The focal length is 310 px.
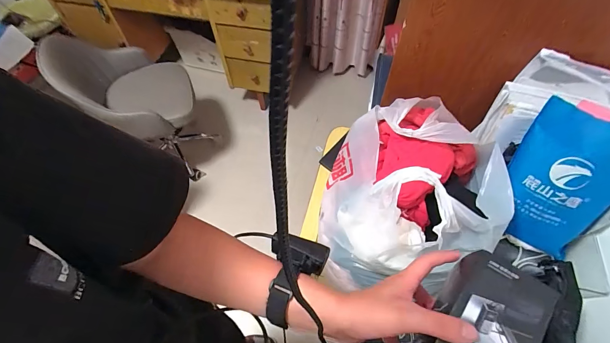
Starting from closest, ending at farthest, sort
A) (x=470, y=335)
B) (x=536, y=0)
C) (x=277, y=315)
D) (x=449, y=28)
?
1. (x=470, y=335)
2. (x=277, y=315)
3. (x=536, y=0)
4. (x=449, y=28)

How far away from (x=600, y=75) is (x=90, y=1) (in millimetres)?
2084

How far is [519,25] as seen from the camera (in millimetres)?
633

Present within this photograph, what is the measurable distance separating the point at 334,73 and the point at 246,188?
105.6 cm

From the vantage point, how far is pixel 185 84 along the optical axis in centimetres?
151.4

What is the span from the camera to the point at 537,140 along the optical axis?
0.586 m

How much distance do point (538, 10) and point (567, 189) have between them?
351mm

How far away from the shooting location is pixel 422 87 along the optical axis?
2.692ft

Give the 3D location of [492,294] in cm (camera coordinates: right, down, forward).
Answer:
(18.0, 11.8, 29.6)

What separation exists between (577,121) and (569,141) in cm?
3.7

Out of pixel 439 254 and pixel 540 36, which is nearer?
pixel 439 254

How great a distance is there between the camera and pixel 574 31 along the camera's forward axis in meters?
0.624

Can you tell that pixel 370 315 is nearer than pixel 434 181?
Yes

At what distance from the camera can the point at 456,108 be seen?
824 millimetres

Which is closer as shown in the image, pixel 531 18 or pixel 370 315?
pixel 370 315

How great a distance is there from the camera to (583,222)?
0.594 meters

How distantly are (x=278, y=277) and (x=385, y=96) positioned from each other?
2.299 feet

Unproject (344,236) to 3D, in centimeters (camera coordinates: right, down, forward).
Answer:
(7.2, 11.9, 56.8)

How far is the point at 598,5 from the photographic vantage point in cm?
58.1

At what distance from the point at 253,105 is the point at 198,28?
1.783 feet

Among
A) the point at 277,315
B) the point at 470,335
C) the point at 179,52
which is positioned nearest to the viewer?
the point at 470,335

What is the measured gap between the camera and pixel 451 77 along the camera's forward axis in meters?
0.767

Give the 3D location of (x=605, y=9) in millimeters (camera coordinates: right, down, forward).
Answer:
(566, -305, 584)
